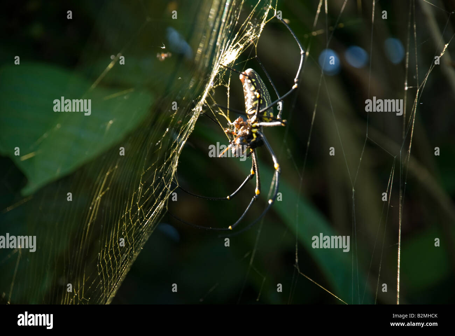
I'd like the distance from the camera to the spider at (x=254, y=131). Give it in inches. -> Approximately 9.6in
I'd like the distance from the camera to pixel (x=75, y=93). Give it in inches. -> Approximately 8.9in
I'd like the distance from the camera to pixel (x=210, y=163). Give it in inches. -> Approximately 12.6in
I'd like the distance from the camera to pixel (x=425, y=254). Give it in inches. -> Approximately 12.3in
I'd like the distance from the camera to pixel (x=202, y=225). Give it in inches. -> Approximately 12.8in
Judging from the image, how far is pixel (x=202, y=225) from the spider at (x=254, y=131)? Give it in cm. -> Approximately 10.5cm
